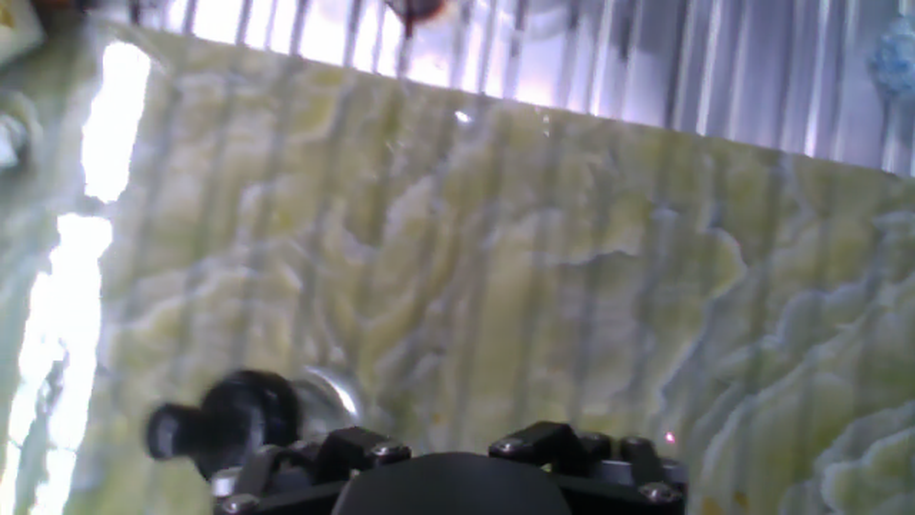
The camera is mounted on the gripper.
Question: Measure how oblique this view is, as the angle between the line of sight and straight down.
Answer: 5 deg

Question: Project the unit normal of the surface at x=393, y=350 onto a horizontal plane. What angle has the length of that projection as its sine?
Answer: 0 deg

